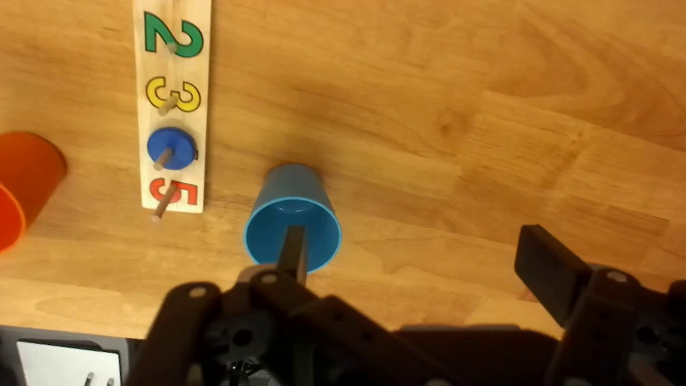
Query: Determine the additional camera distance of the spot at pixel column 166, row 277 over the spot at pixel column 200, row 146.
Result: 7.9 cm.
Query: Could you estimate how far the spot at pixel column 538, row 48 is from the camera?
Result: 34.4 cm.
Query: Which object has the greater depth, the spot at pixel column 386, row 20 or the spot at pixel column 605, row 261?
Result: The spot at pixel column 605, row 261.
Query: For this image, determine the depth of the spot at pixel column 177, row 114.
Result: 32.5 cm.
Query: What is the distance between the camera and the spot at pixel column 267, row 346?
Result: 11.4 cm.
